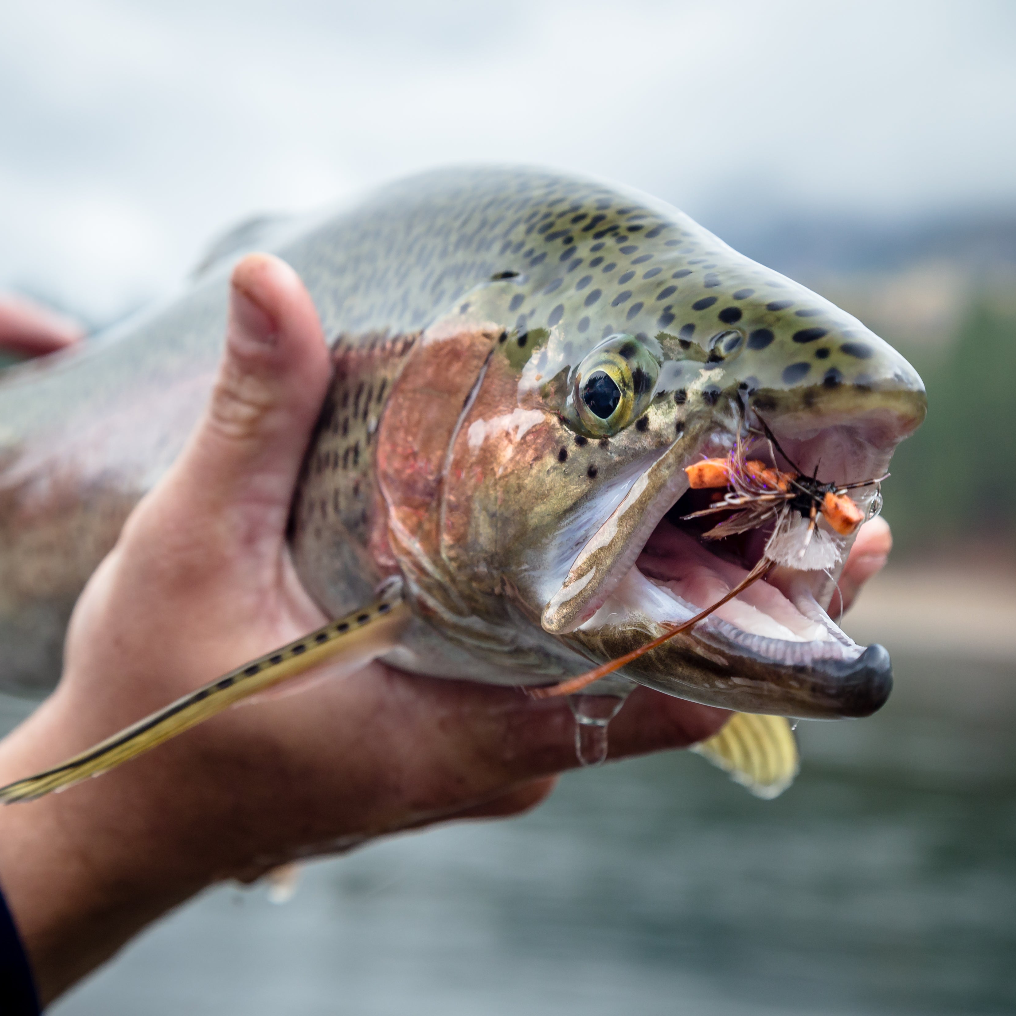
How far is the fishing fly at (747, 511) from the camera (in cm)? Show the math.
Endpoints: (761, 417), (546, 696)
Actual span ≈ 5.7 cm
Span in the image = sqrt((761 - 546)^2 + (696 - 417)^2) = 352 px
Focal length ≈ 1660 px
Depth = focal length * actual span / span in the image = 1660 * 5.7 / 352 = 26.9 cm
